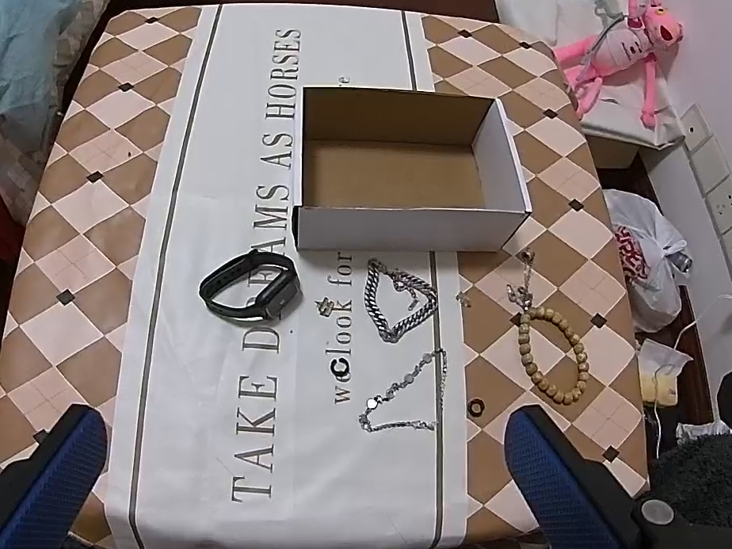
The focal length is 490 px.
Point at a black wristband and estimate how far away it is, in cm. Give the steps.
Location: (269, 302)
Edge pixels: (200, 285), (299, 285)
Apparent span = 299 − 200 = 99 px
True span ≈ 7.7 cm
Depth = focal length × true span / apparent span = 490 × 7.7 / 99 = 38.1 cm
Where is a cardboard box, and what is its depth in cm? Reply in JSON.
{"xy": [393, 169], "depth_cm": 43.8}
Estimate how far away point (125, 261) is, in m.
0.40
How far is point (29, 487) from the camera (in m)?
0.07
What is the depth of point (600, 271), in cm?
40.1
